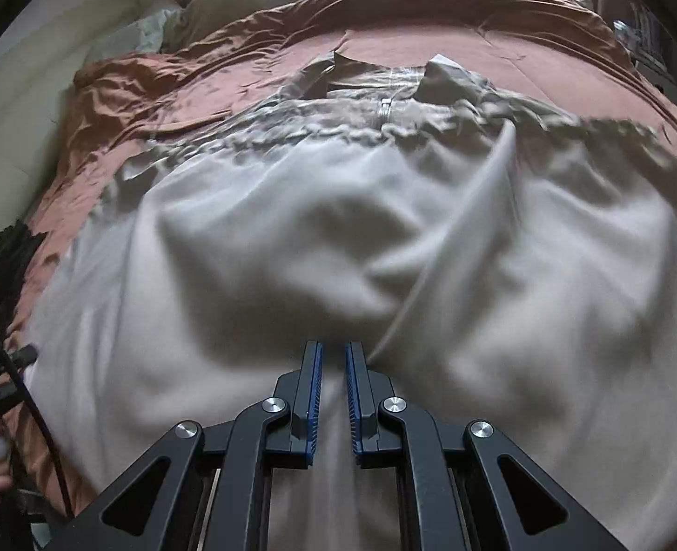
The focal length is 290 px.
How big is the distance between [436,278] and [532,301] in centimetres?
4.6

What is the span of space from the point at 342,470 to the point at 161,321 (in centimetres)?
11.2

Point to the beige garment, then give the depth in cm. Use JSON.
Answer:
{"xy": [244, 241], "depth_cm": 13.6}

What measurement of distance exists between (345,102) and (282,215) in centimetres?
12.3

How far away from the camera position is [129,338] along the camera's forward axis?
125 mm

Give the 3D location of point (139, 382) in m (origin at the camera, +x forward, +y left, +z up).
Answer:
(0.117, 0.102, -0.055)

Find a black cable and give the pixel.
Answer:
[35,410]

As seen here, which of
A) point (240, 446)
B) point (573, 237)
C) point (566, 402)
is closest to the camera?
point (240, 446)

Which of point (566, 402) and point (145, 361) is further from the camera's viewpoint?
point (145, 361)

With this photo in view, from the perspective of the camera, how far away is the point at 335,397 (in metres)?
0.105

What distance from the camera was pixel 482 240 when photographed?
118 mm

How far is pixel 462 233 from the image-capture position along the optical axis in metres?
0.119

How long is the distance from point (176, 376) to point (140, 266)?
7.1 centimetres

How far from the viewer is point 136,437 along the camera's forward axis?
0.107m

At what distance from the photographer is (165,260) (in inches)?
5.70

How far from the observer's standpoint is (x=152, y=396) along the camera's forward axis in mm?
114

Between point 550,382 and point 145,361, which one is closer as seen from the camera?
point 550,382

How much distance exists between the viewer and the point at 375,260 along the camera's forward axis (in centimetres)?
12.5

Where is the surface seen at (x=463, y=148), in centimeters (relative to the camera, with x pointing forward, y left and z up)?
(14.8, -7.4, 7.5)
